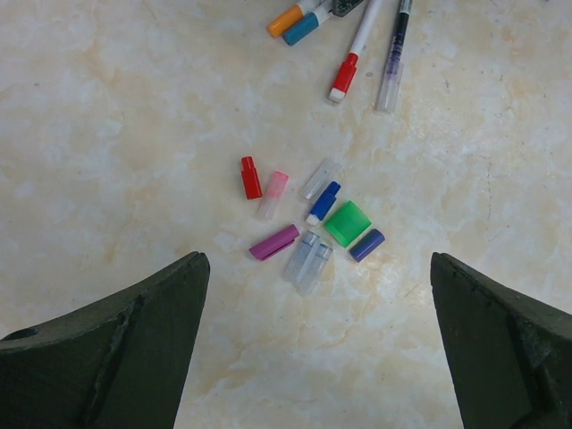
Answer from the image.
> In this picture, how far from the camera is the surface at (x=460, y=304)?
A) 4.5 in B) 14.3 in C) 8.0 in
A
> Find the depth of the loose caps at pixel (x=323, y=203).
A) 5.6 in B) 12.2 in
B
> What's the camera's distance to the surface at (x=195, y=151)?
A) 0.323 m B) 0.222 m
A
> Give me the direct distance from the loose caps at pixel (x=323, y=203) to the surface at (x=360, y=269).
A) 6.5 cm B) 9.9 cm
A
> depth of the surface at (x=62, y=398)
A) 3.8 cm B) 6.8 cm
B
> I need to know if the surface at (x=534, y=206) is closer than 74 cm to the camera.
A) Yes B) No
A
